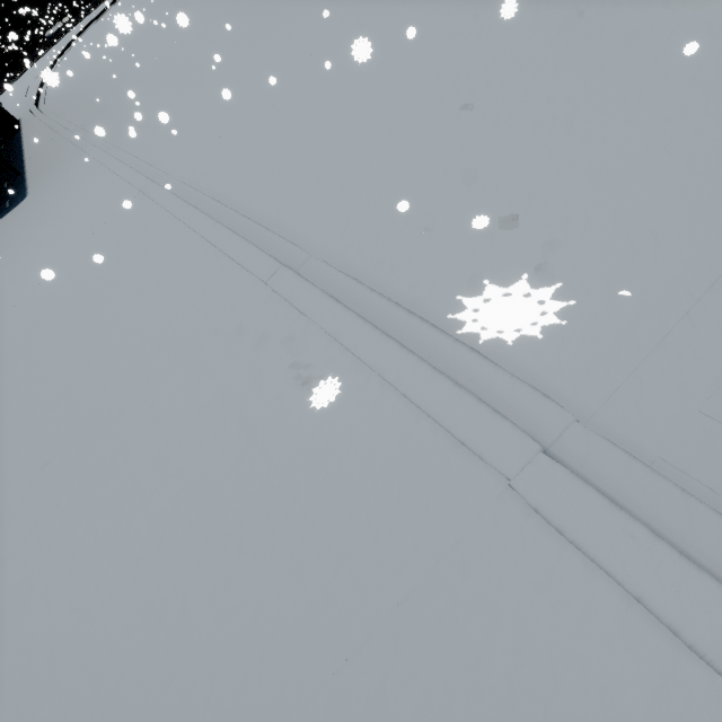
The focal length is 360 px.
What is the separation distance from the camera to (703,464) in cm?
238

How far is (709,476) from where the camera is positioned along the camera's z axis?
2344mm

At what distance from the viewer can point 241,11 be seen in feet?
45.3

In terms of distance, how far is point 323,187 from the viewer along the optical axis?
18.8 feet

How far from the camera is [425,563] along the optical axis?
246 cm

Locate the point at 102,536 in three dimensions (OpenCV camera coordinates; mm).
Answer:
(-2604, 1764, 3631)

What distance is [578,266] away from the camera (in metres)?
3.40

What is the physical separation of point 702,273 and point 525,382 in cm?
169

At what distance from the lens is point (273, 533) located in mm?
2980

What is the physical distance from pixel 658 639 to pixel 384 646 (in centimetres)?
154

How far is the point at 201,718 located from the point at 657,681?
284cm

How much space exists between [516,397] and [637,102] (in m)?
3.93

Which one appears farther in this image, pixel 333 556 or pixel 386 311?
pixel 386 311

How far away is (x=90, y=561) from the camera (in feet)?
11.6

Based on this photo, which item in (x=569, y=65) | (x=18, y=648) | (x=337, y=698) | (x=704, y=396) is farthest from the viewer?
(x=569, y=65)

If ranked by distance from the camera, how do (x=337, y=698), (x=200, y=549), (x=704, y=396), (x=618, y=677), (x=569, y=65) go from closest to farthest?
(x=618, y=677) → (x=337, y=698) → (x=704, y=396) → (x=200, y=549) → (x=569, y=65)

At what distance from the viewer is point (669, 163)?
11.7 feet

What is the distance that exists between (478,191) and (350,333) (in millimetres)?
2473

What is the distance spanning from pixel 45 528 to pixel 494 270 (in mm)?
5640

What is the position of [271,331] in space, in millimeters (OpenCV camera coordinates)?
(-1035, -345, 4168)

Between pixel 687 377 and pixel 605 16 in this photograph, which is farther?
pixel 605 16

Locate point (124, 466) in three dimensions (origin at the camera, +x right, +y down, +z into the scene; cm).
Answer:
(-261, 117, 399)
